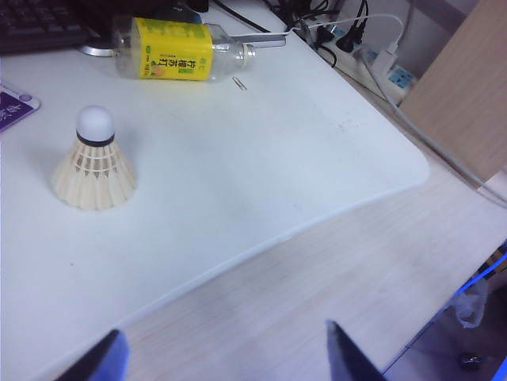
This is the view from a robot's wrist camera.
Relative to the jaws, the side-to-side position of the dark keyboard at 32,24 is 23.9 cm left.
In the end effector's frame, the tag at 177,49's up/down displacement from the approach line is 2.1 cm up.
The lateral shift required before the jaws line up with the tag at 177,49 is 8.8 cm left.
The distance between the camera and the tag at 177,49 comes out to 40.8 cm.
